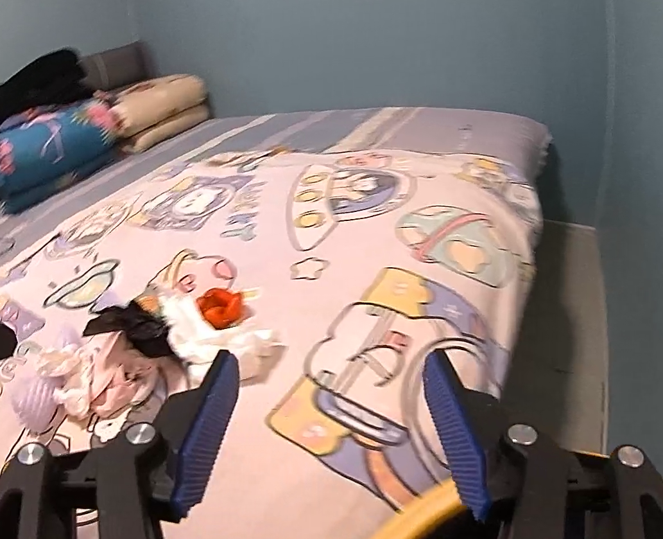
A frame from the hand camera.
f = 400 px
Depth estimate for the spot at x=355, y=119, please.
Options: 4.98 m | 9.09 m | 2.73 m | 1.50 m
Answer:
1.50 m
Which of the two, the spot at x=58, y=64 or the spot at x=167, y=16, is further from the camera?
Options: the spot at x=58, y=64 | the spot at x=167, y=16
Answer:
the spot at x=167, y=16
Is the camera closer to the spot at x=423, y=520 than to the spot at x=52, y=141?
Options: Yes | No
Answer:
Yes
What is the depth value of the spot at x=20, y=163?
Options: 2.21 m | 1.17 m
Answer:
1.17 m
